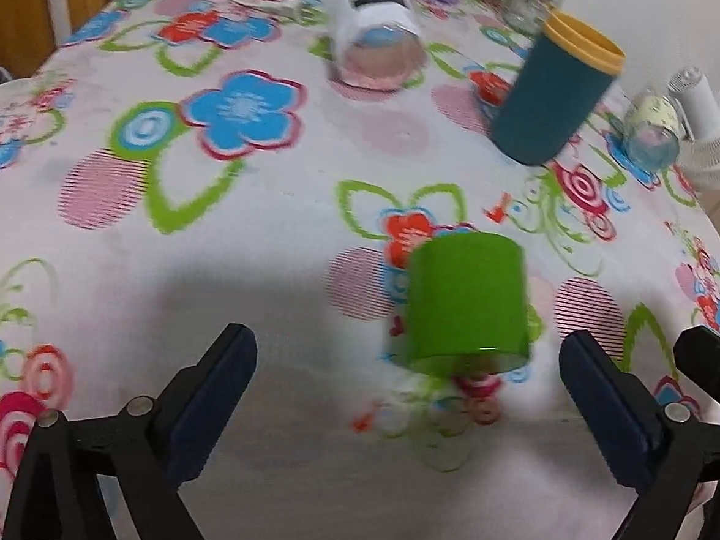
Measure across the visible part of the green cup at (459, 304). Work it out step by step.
True span ≈ 4.7 cm
Endpoints: (407, 308), (526, 300)
Span in pixels = √((526 - 407)² + (308 - 300)²) = 119 px
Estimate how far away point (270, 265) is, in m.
0.165
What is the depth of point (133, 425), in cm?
5.5
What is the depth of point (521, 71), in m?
0.237
